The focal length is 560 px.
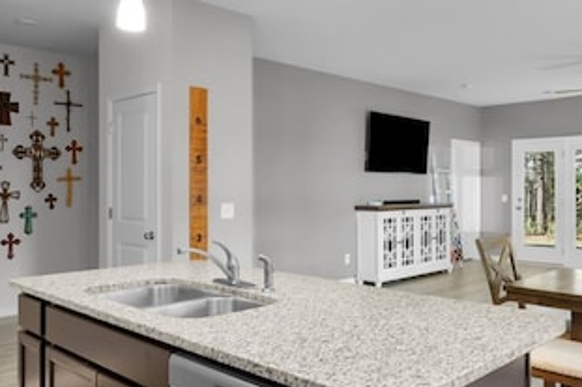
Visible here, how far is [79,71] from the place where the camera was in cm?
577

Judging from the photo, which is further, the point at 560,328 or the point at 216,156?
the point at 216,156

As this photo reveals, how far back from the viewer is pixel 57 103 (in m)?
5.61

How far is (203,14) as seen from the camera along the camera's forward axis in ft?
13.4

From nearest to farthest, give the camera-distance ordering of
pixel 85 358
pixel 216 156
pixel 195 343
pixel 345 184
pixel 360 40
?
pixel 195 343, pixel 85 358, pixel 216 156, pixel 360 40, pixel 345 184

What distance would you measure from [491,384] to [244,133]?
127 inches

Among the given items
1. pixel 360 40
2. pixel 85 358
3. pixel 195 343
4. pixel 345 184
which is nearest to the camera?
pixel 195 343

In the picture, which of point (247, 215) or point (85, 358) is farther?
point (247, 215)

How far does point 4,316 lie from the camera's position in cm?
535

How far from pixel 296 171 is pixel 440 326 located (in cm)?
478

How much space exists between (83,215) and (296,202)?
2.18 m

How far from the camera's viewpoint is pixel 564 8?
159 inches

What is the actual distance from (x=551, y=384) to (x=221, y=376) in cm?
216

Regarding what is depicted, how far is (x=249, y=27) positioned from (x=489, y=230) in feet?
20.1

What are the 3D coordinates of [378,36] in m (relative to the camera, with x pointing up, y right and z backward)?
(1.40, 0.80, -4.94)

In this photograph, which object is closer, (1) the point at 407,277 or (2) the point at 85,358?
(2) the point at 85,358

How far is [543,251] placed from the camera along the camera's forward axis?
27.6ft

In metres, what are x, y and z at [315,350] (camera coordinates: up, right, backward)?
(-0.37, 0.06, -1.32)

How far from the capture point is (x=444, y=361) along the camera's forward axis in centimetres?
121

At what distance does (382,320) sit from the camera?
5.27ft

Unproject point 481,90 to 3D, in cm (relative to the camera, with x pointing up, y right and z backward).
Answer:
(142, 264, -751)

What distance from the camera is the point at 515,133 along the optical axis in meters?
8.69

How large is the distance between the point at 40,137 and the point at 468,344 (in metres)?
5.09
